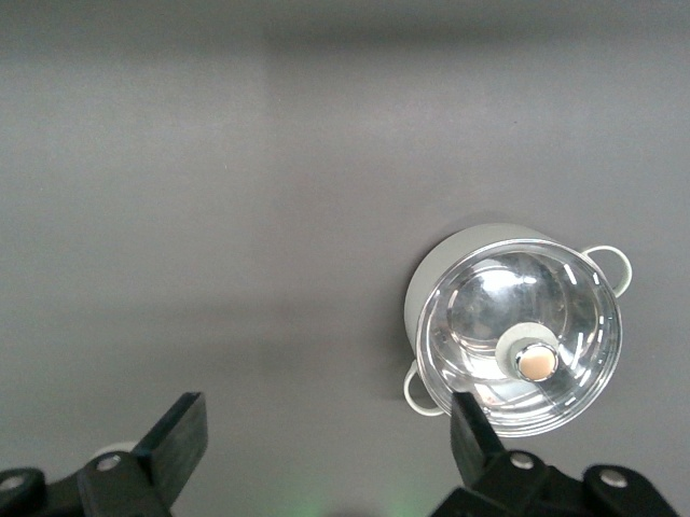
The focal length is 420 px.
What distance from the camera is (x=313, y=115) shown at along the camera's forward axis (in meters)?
0.57

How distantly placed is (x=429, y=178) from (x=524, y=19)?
23.4cm

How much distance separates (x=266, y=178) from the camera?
58.8 cm

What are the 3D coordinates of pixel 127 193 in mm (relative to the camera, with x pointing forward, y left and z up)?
(599, 318, 97)

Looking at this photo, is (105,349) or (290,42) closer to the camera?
(290,42)

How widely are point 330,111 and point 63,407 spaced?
0.63 metres

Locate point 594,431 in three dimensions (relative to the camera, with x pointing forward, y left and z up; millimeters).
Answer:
(656, -392, -273)

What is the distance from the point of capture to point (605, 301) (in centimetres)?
50.0

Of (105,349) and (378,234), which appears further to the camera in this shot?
(105,349)

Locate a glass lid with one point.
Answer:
[518,345]

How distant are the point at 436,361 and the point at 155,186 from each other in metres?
0.46

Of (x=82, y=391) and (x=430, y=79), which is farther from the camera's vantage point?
(x=82, y=391)

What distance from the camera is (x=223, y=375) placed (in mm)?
654

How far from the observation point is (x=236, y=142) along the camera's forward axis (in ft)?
1.90

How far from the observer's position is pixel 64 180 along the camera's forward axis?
1.958ft

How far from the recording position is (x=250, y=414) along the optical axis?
0.67m

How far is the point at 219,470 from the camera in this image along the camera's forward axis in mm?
690

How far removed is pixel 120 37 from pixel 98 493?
0.63 meters
